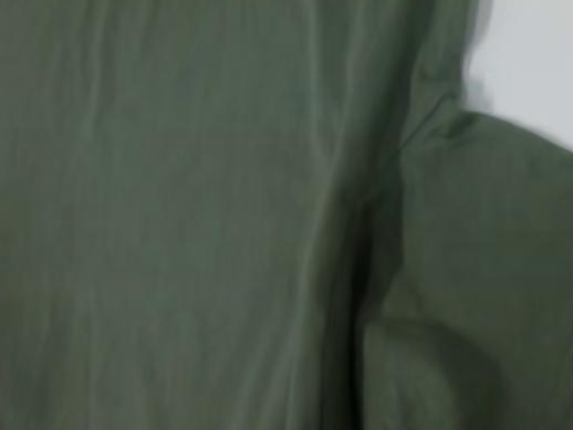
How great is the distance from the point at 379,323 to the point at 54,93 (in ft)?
1.001

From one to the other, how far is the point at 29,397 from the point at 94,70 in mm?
200

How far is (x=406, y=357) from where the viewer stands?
0.769ft

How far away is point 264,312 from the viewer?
283 mm

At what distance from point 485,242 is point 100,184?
9.44 inches

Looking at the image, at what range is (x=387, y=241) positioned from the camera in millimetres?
252

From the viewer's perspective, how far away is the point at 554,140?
0.223m

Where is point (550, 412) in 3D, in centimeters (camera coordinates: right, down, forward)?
(7.7, 5.8, 19.9)

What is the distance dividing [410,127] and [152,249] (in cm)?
15.3

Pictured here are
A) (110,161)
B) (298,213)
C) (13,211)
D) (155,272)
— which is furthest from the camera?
(13,211)

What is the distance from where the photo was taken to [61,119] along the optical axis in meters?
0.437

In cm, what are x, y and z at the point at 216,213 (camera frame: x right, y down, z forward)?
(-3.3, -0.1, 31.9)

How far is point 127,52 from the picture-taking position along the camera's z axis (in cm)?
40.8

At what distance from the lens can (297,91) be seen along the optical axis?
30.6cm

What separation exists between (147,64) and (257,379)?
0.204 m

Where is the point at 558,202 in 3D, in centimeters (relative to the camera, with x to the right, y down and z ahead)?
(8.7, -0.4, 21.5)

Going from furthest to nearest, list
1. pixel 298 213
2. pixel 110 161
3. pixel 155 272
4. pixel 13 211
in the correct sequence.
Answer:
1. pixel 13 211
2. pixel 110 161
3. pixel 155 272
4. pixel 298 213

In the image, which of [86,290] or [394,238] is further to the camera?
[86,290]

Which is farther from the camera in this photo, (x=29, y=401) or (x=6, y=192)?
(x=6, y=192)

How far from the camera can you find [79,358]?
1.171 feet

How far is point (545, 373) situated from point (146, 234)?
0.213 m

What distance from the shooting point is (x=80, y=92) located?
0.431 meters

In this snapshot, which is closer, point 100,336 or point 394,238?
point 394,238
